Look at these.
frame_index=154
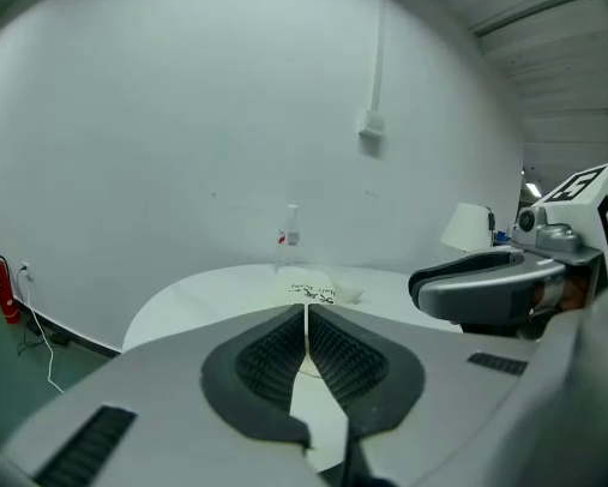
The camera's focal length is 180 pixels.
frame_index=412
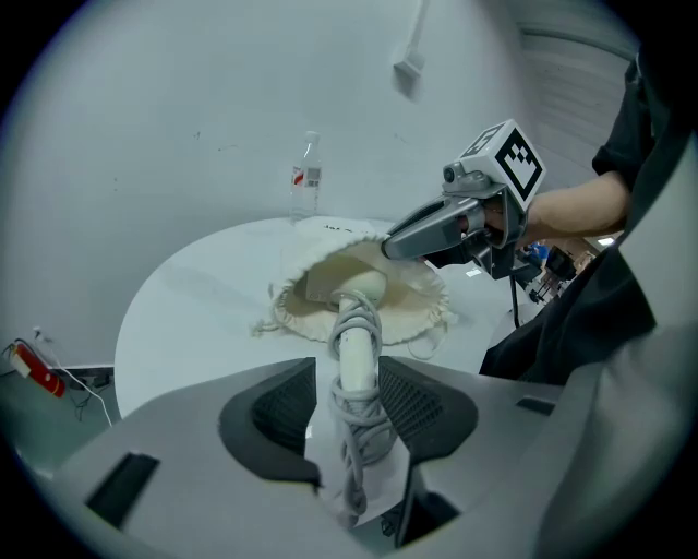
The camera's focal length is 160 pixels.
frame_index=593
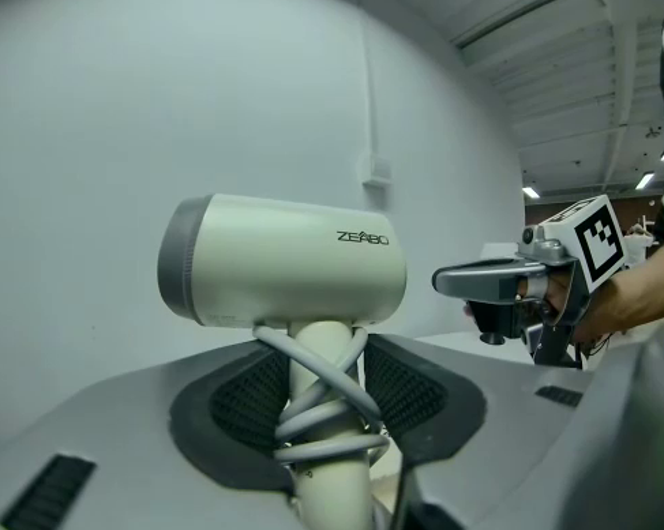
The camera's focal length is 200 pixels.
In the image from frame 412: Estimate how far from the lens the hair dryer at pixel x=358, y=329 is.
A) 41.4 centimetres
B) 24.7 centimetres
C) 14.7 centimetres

C

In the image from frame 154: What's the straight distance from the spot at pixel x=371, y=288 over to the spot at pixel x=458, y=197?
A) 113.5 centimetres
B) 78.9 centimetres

B

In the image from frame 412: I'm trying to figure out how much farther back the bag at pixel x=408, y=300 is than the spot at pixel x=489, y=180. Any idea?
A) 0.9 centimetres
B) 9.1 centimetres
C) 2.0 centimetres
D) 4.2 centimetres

B

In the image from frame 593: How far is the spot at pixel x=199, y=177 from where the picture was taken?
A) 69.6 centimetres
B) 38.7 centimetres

B

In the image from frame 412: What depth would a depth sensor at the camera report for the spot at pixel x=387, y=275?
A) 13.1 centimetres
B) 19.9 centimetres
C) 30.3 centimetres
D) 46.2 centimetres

B

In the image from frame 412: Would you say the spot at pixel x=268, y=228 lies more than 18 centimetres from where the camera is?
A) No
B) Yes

B

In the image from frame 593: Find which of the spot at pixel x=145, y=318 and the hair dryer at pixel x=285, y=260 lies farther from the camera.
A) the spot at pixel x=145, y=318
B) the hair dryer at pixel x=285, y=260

A

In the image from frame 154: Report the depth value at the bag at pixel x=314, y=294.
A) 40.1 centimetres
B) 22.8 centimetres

A

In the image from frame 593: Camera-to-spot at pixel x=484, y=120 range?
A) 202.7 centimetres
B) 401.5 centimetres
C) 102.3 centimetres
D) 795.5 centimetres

C

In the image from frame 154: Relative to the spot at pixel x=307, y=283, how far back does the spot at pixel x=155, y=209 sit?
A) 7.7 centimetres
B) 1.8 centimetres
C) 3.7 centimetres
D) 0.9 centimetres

A

